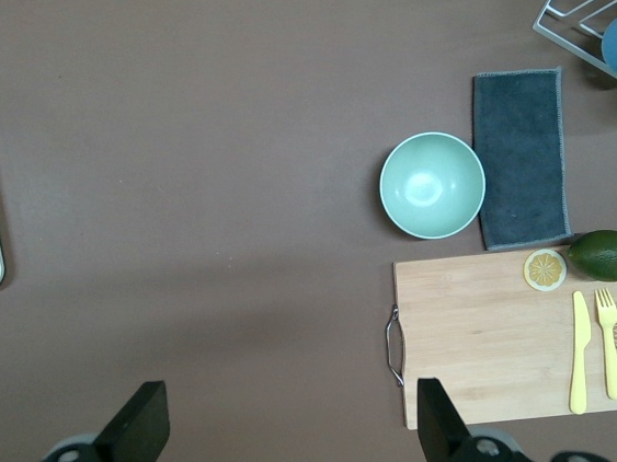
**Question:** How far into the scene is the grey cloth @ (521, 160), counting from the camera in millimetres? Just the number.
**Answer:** 571

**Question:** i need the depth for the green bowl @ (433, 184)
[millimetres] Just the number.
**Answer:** 567

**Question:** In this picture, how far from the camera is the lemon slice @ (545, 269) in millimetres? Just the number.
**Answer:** 566

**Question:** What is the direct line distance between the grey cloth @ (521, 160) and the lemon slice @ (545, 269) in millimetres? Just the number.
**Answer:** 154

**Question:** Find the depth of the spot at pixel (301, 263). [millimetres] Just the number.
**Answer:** 584

